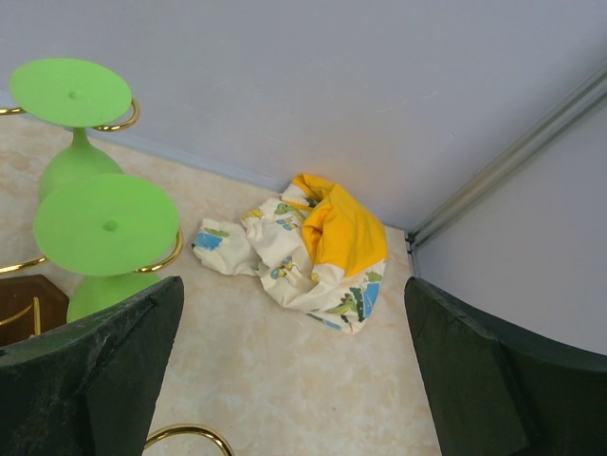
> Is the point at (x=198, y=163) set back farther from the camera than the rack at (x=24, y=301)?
Yes
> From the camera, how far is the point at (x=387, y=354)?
56.9 cm
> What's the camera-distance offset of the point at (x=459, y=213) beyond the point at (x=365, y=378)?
15.5 cm
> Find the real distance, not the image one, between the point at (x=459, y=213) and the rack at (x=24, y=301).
66.6 cm
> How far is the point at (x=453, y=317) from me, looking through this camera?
10.3 cm
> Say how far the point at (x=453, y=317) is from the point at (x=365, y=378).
47.2 cm
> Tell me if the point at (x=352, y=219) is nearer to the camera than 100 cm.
Yes
